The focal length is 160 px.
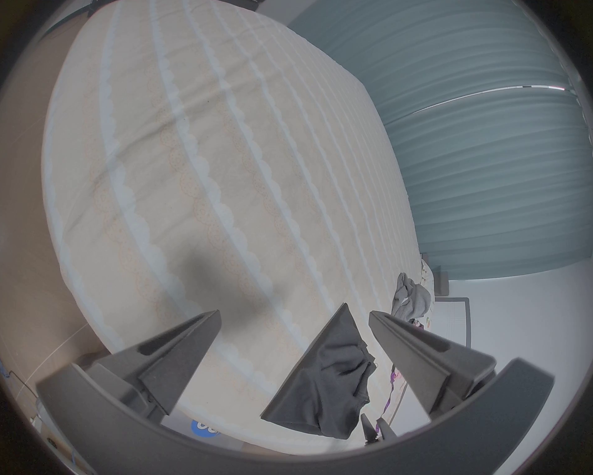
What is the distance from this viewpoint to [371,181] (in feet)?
1.488

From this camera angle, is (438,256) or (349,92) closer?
(349,92)

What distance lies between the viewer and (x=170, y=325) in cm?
10.5

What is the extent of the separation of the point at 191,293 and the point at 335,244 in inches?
8.88

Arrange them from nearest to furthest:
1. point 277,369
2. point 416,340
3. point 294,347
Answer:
point 416,340 → point 277,369 → point 294,347

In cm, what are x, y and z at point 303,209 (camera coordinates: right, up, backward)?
(0.9, 4.1, -23.3)

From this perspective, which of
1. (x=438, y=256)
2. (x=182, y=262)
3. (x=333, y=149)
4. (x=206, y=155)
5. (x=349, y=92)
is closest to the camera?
(x=182, y=262)

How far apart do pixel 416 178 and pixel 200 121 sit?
5.279ft

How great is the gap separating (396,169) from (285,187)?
39.31 inches

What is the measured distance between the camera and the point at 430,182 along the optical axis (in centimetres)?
111.2

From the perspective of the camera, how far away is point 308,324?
0.214 metres

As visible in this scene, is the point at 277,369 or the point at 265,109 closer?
the point at 277,369

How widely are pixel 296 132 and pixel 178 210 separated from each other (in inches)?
8.75

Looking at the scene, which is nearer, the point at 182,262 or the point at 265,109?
the point at 182,262

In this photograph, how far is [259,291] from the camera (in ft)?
0.558

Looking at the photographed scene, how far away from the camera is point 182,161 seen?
0.126 metres

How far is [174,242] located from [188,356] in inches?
3.83

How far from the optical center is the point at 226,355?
13.2 centimetres

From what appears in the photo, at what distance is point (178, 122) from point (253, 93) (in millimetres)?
131

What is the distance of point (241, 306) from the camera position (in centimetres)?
15.3

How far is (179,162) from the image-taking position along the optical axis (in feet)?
0.408

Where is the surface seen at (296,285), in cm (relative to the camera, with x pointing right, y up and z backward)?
(0.0, -6.3, -20.8)

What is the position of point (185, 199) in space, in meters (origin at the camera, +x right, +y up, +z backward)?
(-0.102, 0.035, -0.128)
